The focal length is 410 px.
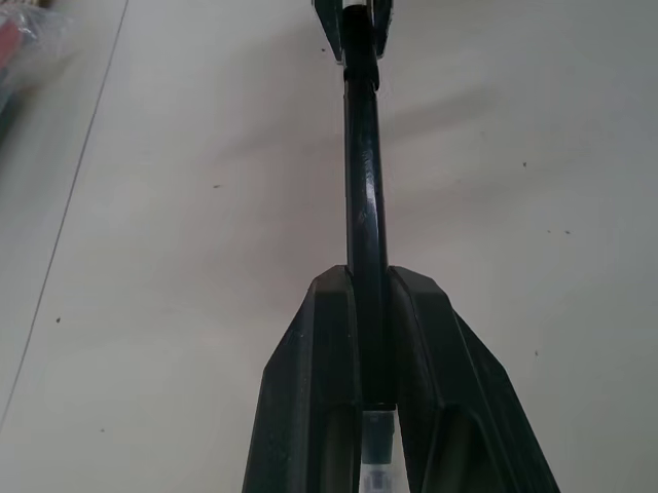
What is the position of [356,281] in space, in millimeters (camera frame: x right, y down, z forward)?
(6, 8, 92)

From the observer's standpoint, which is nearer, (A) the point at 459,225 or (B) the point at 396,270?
(B) the point at 396,270

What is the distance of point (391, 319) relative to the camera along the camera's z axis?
0.085 m

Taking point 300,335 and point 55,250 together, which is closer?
point 300,335

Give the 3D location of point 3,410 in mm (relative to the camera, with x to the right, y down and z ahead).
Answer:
(-176, 88, 216)

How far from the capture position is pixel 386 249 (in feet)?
0.319

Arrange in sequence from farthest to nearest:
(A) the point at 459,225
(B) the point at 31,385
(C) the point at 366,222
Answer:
(B) the point at 31,385 → (A) the point at 459,225 → (C) the point at 366,222

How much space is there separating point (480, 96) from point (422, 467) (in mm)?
162

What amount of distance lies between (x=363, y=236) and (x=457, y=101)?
4.57 inches

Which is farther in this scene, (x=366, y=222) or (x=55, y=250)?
(x=55, y=250)

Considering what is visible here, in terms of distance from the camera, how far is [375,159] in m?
0.106

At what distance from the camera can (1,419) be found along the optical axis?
214 millimetres

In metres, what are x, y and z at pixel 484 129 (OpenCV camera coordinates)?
(0.066, -0.050, 0.171)

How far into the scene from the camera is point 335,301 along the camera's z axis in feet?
0.250

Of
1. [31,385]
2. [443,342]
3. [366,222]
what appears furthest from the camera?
[31,385]

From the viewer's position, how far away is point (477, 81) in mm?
182

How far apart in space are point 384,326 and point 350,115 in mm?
59

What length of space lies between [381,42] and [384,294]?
7.9cm

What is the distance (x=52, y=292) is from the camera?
0.243m

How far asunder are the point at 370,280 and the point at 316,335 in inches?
1.05

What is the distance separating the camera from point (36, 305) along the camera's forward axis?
24.0 centimetres

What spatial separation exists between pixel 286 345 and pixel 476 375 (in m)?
0.032

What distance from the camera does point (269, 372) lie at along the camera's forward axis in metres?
0.067
